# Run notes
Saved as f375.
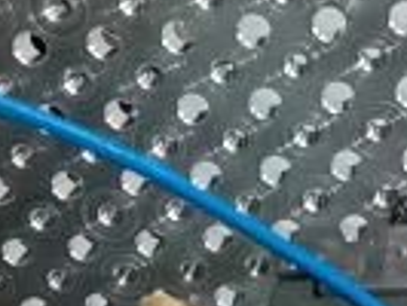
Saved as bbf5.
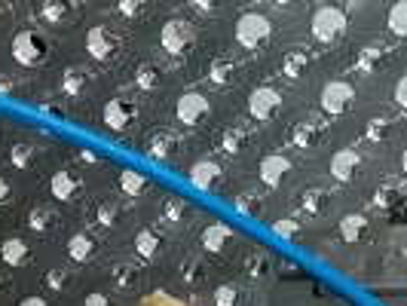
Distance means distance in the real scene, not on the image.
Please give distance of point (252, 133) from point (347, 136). approx. 2.6 centimetres
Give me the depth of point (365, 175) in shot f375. approx. 24.9 centimetres
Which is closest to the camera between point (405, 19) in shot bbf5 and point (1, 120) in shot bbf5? point (405, 19) in shot bbf5
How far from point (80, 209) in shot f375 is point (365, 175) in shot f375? approx. 8.2 centimetres
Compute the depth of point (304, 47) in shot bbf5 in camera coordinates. approx. 24.0 centimetres
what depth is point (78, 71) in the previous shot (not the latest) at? approx. 25.6 centimetres
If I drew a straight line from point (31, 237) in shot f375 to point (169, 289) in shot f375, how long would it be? approx. 4.2 centimetres
